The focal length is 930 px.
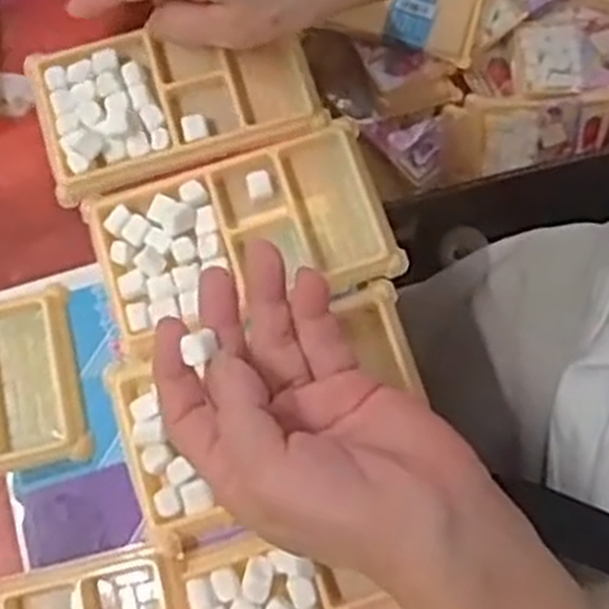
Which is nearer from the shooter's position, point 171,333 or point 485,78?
point 171,333

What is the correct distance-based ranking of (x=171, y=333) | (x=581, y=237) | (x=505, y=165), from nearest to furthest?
(x=171, y=333) < (x=581, y=237) < (x=505, y=165)

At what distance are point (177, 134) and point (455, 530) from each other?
228 millimetres

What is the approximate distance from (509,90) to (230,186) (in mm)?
439

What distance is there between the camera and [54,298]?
1.436 ft

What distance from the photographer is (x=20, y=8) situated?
0.467 meters

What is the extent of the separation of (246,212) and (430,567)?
7.63 inches

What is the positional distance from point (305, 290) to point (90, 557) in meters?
0.150

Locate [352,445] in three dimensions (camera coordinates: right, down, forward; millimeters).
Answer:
(17, 49, 349)

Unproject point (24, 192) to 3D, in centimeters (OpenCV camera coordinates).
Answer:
(-13.9, -5.6, 45.4)

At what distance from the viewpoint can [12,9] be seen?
466 mm

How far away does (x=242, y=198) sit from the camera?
447 millimetres

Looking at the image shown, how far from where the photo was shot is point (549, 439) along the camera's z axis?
489 millimetres

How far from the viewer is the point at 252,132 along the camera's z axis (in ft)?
1.467

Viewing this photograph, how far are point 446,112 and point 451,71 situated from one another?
1.97 inches

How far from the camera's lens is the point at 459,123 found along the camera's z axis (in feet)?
2.490

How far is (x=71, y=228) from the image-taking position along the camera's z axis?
1.490ft

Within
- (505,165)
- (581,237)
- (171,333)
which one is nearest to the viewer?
(171,333)

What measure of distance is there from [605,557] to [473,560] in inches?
5.20

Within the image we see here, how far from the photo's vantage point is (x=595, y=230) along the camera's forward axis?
570 millimetres

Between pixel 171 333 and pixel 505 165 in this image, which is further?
pixel 505 165

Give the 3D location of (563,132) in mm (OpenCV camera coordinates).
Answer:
(217, -145, 771)

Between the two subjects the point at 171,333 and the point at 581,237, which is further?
the point at 581,237
